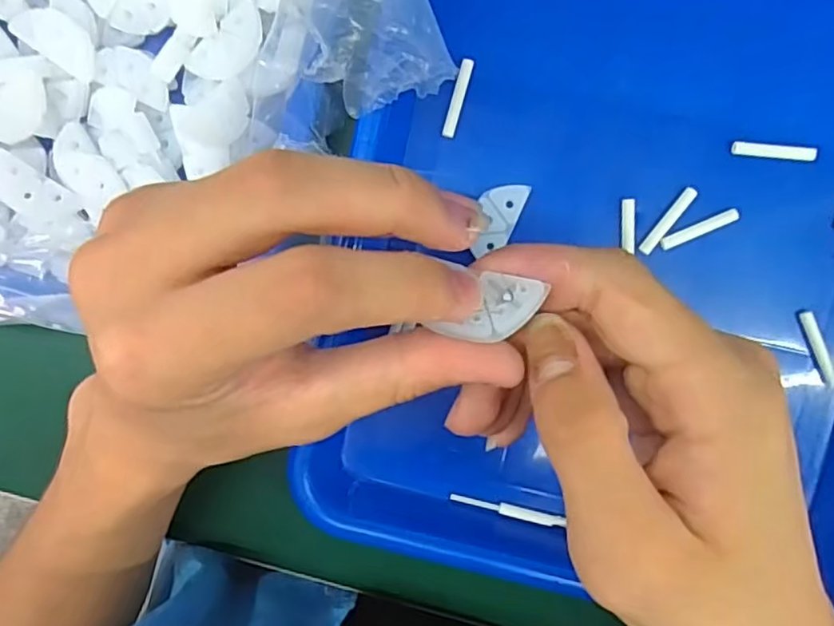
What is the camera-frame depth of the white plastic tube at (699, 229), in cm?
27.2
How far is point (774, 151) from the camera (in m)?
0.27
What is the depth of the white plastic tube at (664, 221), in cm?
27.3
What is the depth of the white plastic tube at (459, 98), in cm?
27.7
